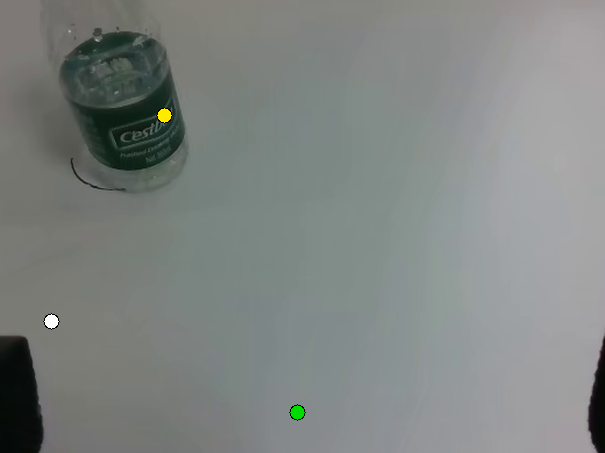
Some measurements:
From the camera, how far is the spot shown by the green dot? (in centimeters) 35.4
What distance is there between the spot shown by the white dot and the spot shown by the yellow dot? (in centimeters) 13.0
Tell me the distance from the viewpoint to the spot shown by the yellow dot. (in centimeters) 39.9
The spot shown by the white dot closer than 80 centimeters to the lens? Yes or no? Yes.
